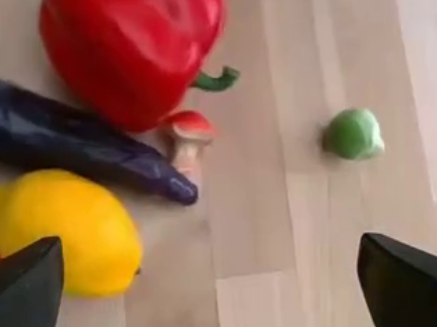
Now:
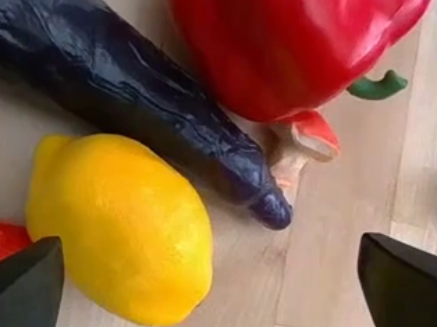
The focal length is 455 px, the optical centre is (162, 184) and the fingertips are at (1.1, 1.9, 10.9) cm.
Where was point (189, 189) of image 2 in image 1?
[105, 193]
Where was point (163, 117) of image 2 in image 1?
[72, 148]
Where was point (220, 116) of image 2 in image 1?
[117, 135]
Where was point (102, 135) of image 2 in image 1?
[29, 174]
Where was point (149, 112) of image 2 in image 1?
[60, 147]
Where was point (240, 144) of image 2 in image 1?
[137, 150]
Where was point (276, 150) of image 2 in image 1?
[174, 147]
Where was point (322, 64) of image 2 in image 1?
[161, 82]
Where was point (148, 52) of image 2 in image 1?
[48, 105]
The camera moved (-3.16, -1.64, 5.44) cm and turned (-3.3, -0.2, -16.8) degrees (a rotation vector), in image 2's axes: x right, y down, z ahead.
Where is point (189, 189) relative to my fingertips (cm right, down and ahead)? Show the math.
Same point in image 1: (105, 193)
Lens distortion: small
With the camera's turn undone = (105, 193) rotated by (3.3, 0.2, 16.8) degrees = (110, 151)
Parallax in x = 110 - 189 = -79 px
Pixels from centre = 110 - 162 = -52 px
Depth = (focal length * move right - pixels from centre * move ahead) / parallax = (455 * (-3.16) - (-52) * 5.44) / (-79) = (-1437.8 - (-282.88)) / (-79) = -1154.92 / (-79) = 14.6 cm
Right of the camera = (x - centre x) * depth / focal length = (189 - 162) * 14.6 / 455 = 0.9 cm
Down from the camera = (y - centre y) * depth / focal length = (189 - 184) * 14.6 / 455 = 0.2 cm
From the fingertips = (right, down, depth) - fingertips = (0.9, 0.2, 14.6) - (1.1, 1.9, 10.9) = (-0.2, -1.7, 3.7) cm
Would the fingertips close on that exact spot? no
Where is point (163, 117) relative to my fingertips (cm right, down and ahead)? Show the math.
Same point in image 1: (72, 148)
Lens distortion: small
With the camera's turn undone = (72, 148) rotated by (3.3, 0.2, 16.8) degrees = (91, 97)
Parallax in x = 91 - 163 = -72 px
Pixels from centre = 91 - 162 = -71 px
Depth = (focal length * move right - pixels from centre * move ahead) / parallax = (455 * (-3.16) - (-71) * 5.44) / (-72) = (-1437.8 - (-386.24)) / (-72) = -1051.56 / (-72) = 14.6 cm
Right of the camera = (x - centre x) * depth / focal length = (163 - 162) * 14.6 / 455 = 0.0 cm
Down from the camera = (y - centre y) * depth / focal length = (117 - 184) * 14.6 / 455 = -2.1 cm
From the fingertips = (right, down, depth) - fingertips = (0.0, -2.1, 14.6) - (1.1, 1.9, 10.9) = (-1.1, -4.0, 3.7) cm
Would the fingertips close on that exact spot? no
